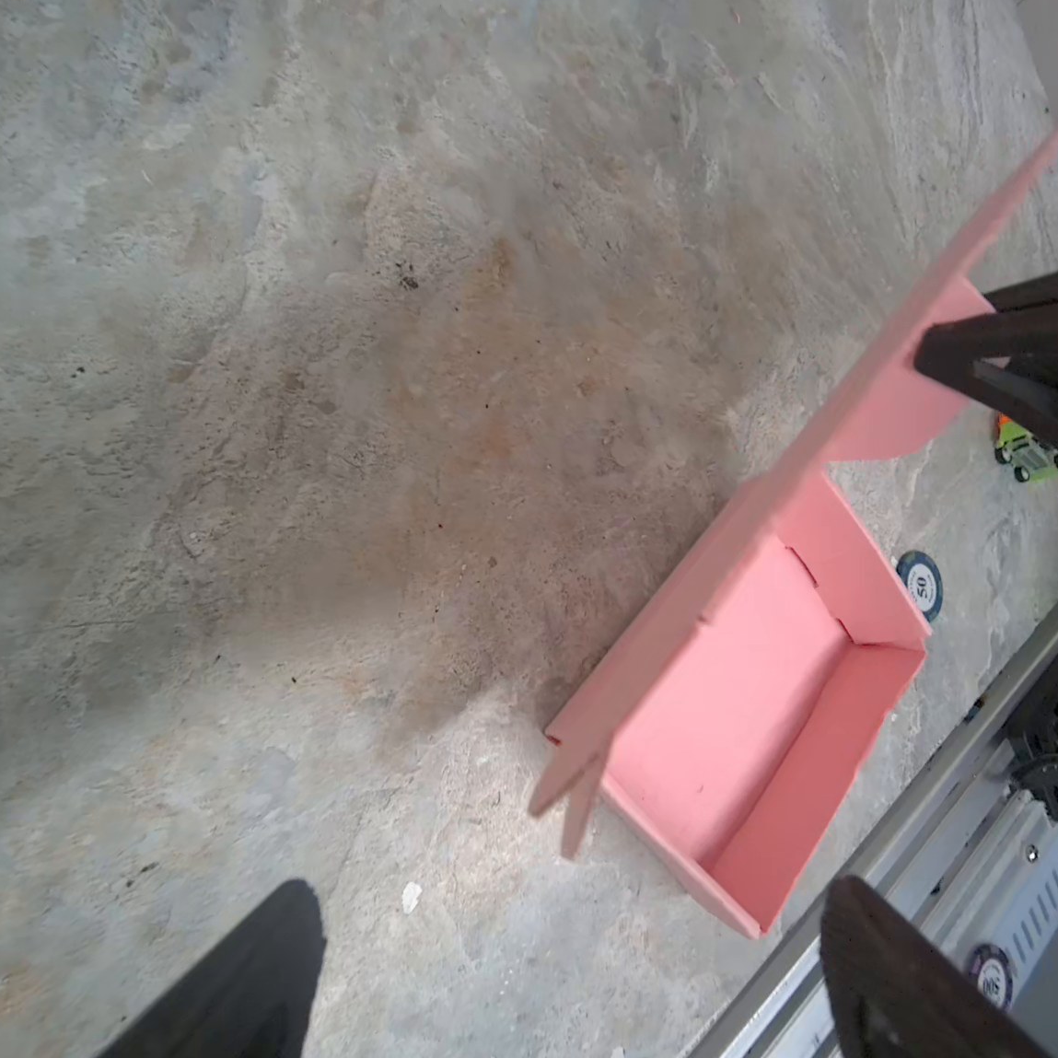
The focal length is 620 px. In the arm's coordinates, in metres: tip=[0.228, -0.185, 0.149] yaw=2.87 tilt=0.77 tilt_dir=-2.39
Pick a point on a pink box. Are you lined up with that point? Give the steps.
Pink box: at (720, 725)
Going straight down, the gripper lands at: (380, 777)
Error right in the image: about 0.156 m
Error up in the image: about 0.010 m
Image right, in the arm's axes = (cos(yaw), sin(yaw)) = (cos(2.87), sin(2.87)) = (-0.963, 0.268)
Image up, in the arm's axes = (-sin(yaw), cos(yaw)) = (-0.268, -0.963)
Move = error right * image right + error up * image up = 0.156 * (-0.963, 0.268) + 0.010 * (-0.268, -0.963) = (-0.153, 0.032) m
Target = tip + move = (0.228, -0.185) + (-0.153, 0.032) = (0.075, -0.153) m
Length of the move = sqrt((-0.153)^2 + 0.032^2) = 0.156 m
Lined up (within 0.02 m)? 0.156 >= 0.02, so no
